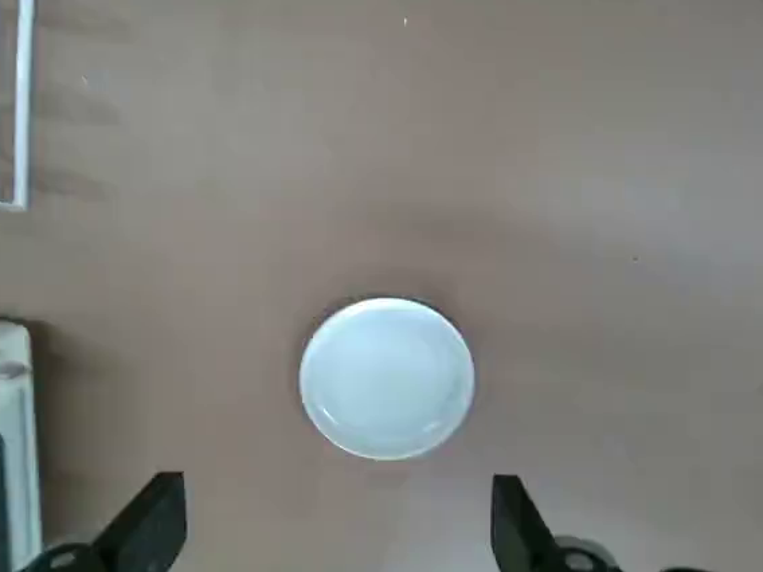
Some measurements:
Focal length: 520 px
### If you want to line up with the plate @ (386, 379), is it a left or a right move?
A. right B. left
A

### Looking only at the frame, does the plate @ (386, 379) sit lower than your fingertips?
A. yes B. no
B

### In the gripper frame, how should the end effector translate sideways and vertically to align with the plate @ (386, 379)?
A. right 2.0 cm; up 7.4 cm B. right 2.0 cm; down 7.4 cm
B

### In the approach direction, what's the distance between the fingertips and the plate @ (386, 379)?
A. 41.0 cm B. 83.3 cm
A

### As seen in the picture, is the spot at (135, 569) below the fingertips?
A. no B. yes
B

